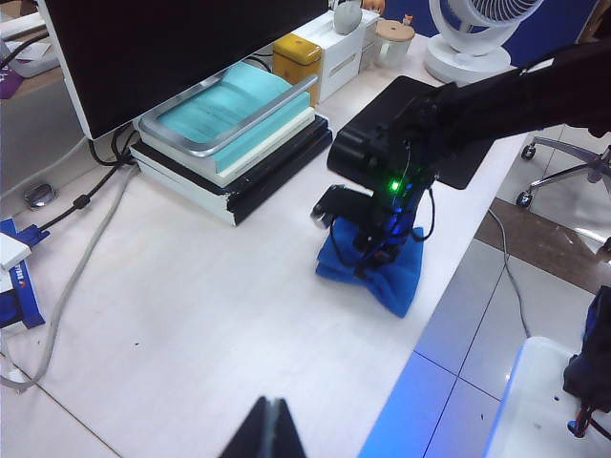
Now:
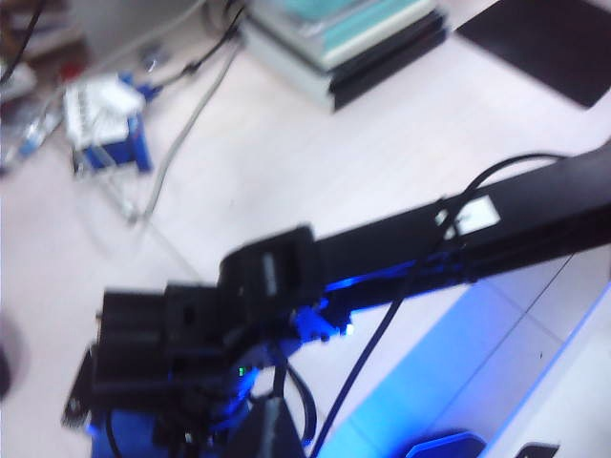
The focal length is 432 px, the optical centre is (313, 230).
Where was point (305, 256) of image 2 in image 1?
moved
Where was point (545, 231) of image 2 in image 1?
moved
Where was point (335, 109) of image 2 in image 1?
[237, 223]
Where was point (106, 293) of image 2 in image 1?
moved
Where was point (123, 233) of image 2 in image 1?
[14, 402]
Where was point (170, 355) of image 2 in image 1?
moved
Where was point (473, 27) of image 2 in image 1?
[353, 128]
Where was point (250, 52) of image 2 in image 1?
[143, 178]
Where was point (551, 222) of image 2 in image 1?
moved
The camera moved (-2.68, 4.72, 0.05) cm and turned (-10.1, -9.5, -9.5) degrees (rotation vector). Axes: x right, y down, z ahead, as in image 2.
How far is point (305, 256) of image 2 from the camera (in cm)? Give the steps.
In image 1: it moved, so can't triangulate
Depth by eye ≈ 23.6 cm
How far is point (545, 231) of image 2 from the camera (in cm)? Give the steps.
In image 1: it moved, so can't triangulate
Depth by eye ≈ 21.9 cm
